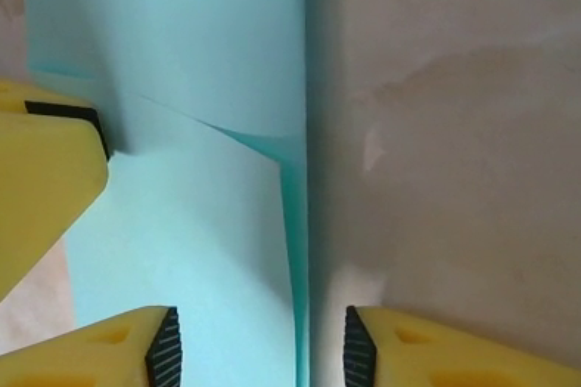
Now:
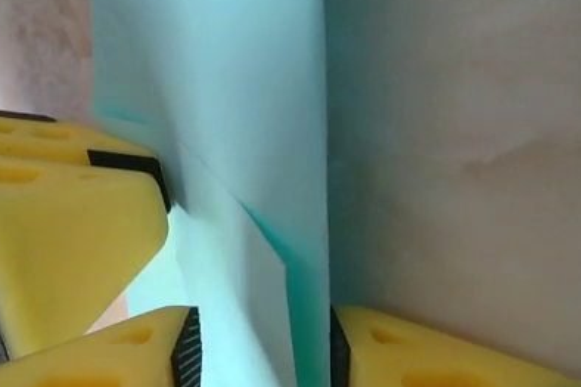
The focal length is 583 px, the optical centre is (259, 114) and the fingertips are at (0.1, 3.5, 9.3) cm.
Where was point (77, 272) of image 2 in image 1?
[18, 212]
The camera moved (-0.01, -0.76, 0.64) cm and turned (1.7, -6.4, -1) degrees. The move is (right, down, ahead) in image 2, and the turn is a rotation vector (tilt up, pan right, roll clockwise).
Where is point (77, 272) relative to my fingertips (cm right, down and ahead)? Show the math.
Match in image 1: (18, 212)
Lens distortion: small
Without the rotation = (18, 212) rotated by (-1.7, 6.4, 1) degrees = (88, 222)
Disparity in y = 222 - 272 = -50 px
Pixels from centre = 222 - 114 = 108 px
Depth = (focal length * move down - pixels from centre * move ahead) / disparity = (583 * (-0.76) - 108 * 0.64) / (-50) = (-443.08 - 69.12) / (-50) = -512.2 / (-50) = 10.2 cm
Right of the camera = (x - centre x) * depth / focal length = (77 - 259) * 10.2 / 583 = -3.2 cm
Down from the camera = (y - centre y) * depth / focal length = (272 - 114) * 10.2 / 583 = 2.8 cm
From the fingertips = (right, down, depth) - fingertips = (-3.2, 2.8, 10.2) - (0.1, 3.5, 9.3) = (-3.3, -0.7, 0.9) cm
Is that point where the fingertips would close? maybe
